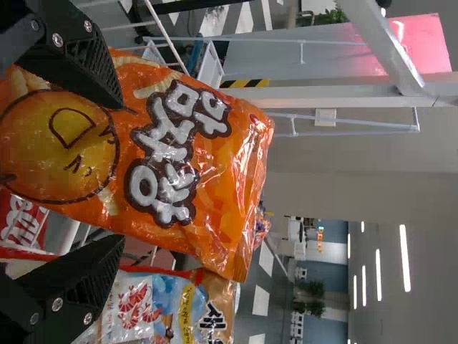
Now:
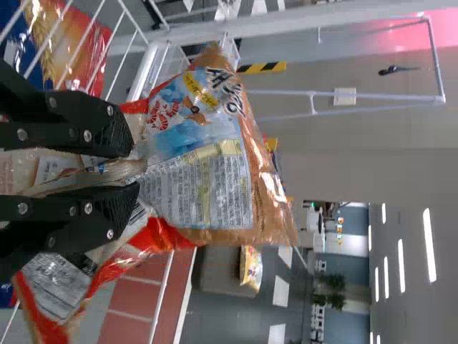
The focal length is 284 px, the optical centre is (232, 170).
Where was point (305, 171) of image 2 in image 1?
[285, 190]
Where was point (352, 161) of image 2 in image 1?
[331, 182]
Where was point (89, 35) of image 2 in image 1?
hidden
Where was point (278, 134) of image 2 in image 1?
hidden
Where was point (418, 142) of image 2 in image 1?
[394, 166]
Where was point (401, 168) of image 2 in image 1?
[378, 190]
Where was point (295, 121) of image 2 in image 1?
[277, 141]
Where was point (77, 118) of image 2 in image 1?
moved
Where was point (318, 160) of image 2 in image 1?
[298, 180]
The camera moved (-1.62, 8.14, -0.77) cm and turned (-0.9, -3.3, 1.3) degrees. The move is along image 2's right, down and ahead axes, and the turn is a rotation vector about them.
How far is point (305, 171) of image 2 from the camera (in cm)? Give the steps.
In image 1: (285, 190)
Lens distortion: small
With the camera's turn undone = (285, 190) rotated by (0.9, 3.3, -1.3) degrees = (302, 184)
Parallax in y = 184 - 171 = 13 px
Pixels from centre = 184 - 170 = 14 px
Depth = (focal length * move down - pixels from centre * move ahead) / parallax = (284 * 8.14 - 14 * (-0.77)) / 13 = (2311.76 - (-10.78)) / 13 = 2322.54 / 13 = 178.7 cm
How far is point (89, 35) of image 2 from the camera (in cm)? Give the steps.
In image 1: hidden, so can't triangulate
Depth by eye: about 28.1 cm
